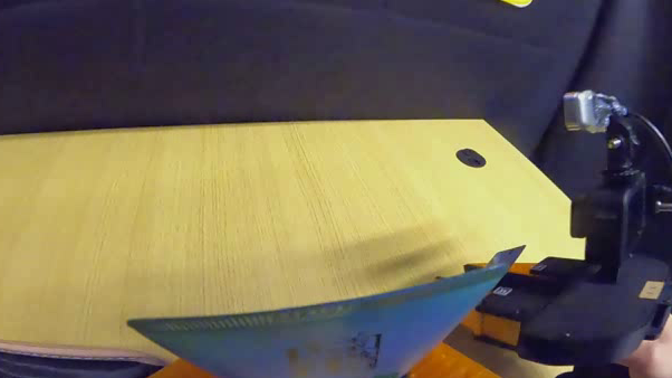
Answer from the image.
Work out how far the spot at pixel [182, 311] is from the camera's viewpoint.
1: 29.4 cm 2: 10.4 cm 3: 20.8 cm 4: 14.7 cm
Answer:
1
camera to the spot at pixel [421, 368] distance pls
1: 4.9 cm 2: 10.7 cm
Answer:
2
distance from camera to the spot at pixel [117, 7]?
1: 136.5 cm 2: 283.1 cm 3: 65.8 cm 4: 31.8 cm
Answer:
4
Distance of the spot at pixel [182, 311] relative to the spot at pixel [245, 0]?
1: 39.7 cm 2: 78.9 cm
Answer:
1
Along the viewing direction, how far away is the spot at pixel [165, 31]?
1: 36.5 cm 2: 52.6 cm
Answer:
1
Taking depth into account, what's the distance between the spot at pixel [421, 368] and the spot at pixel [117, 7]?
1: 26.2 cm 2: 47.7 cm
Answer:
2
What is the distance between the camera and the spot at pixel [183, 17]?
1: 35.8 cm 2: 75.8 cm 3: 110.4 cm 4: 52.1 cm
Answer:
1
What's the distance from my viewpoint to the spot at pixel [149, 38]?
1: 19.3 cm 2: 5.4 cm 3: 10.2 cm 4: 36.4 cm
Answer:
4
